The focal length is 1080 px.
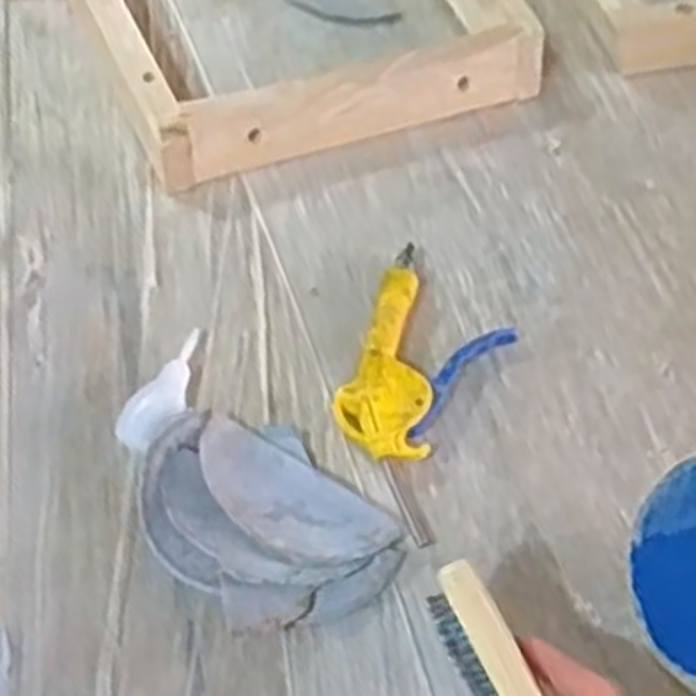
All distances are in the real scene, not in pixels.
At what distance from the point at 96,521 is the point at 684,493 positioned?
30.2 cm

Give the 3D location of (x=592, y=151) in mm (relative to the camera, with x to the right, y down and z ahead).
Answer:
(168, -133, 777)

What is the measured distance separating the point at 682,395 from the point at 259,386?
25.2cm

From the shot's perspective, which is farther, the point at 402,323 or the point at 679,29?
the point at 679,29

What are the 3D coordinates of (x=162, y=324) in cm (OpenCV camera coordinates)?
(-11.1, -1.2, 64.4)

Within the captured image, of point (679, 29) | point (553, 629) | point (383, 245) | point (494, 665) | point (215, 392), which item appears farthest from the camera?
point (679, 29)

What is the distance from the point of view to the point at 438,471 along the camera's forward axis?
605 millimetres

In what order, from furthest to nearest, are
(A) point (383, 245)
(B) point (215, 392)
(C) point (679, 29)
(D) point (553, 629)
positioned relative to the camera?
(C) point (679, 29), (A) point (383, 245), (B) point (215, 392), (D) point (553, 629)

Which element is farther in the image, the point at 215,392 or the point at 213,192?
the point at 213,192

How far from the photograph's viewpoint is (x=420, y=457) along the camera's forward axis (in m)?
0.60

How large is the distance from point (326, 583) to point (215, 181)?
295 millimetres

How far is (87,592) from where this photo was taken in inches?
21.07

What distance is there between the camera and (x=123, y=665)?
0.52 meters

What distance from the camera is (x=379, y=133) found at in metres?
0.75

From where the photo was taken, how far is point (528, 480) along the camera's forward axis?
605mm

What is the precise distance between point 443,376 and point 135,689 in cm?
25.0

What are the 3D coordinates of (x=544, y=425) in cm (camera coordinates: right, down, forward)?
(11.3, 4.6, 62.9)

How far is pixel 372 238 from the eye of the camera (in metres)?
0.70

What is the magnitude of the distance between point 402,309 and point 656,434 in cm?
16.5

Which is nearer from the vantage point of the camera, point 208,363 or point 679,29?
point 208,363

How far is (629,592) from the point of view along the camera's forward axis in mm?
569

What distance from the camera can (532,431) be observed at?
625 mm

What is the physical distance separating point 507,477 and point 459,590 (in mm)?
143
